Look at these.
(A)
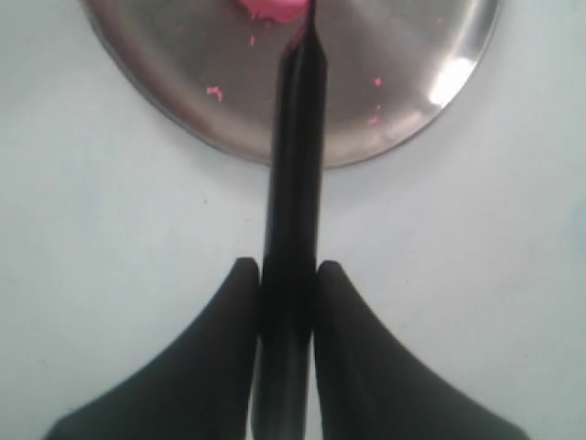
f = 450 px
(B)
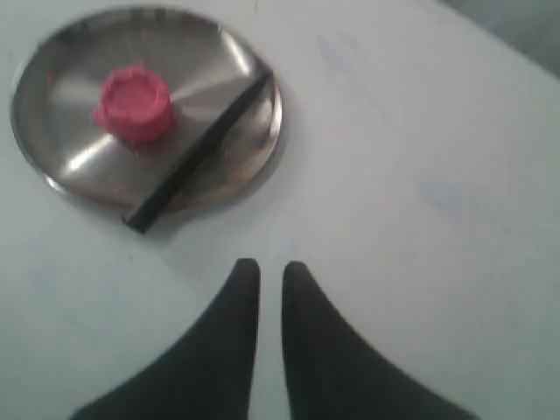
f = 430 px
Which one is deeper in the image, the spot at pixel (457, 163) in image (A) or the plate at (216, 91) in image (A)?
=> Looking at the plate at (216, 91) in image (A) and the spot at pixel (457, 163) in image (A), the one further back is the spot at pixel (457, 163) in image (A).
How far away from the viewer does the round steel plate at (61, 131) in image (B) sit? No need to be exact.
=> The camera sees the round steel plate at (61, 131) in image (B) at a depth of 47 centimetres.
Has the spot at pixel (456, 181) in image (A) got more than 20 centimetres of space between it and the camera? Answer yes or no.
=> yes
